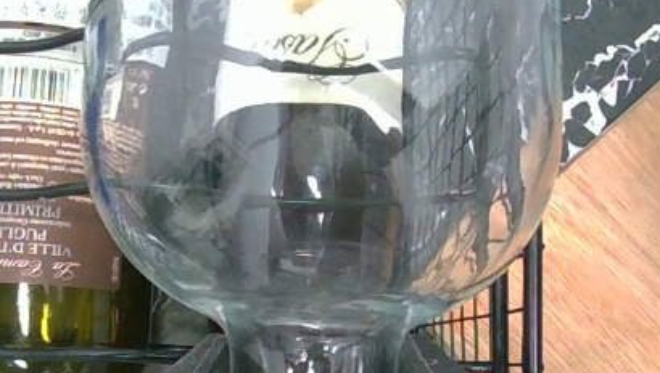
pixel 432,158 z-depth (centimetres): 10.8
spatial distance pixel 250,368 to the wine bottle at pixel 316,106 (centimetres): 4.8
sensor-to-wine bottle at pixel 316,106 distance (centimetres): 10.3
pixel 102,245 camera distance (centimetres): 21.1
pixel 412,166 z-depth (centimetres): 10.6
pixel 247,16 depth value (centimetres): 10.5
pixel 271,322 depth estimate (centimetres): 11.6
